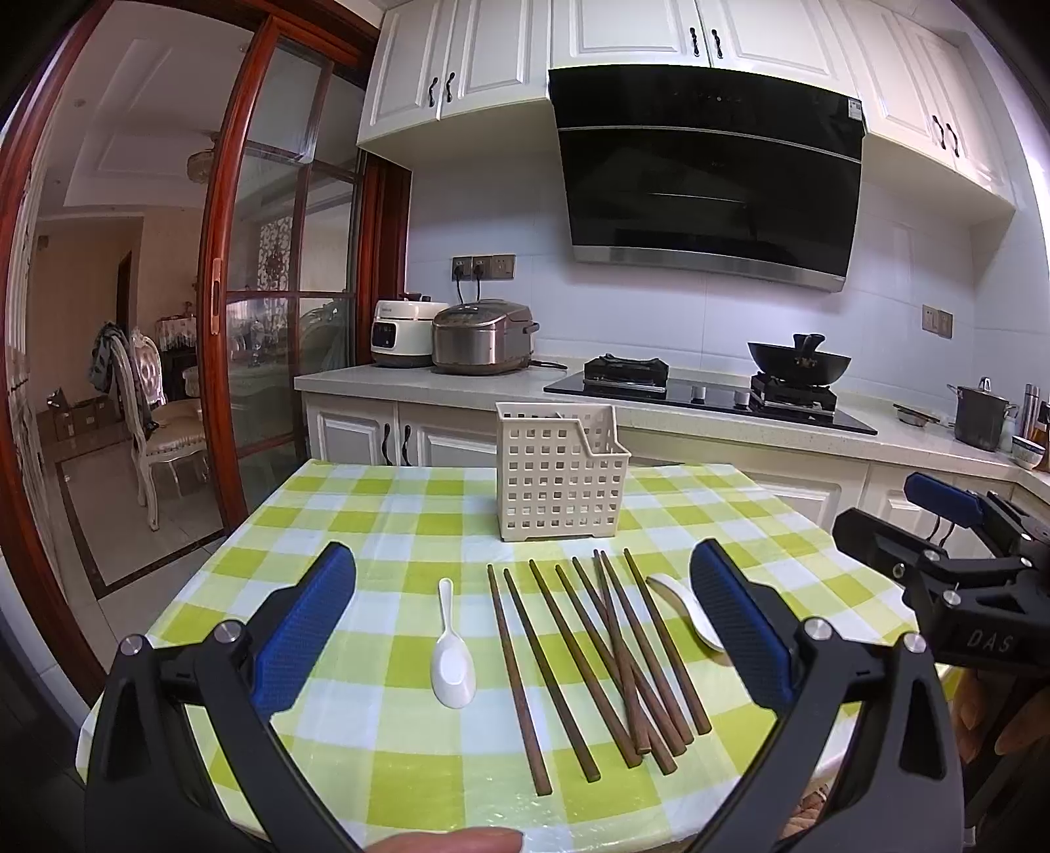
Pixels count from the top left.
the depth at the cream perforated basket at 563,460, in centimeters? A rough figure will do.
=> Roughly 43 cm.
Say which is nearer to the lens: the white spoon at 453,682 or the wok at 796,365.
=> The white spoon, by the look of it.
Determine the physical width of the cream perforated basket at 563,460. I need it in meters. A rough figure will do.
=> Maybe 0.15 m.
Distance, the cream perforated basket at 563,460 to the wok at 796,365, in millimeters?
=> Just about 730 mm.
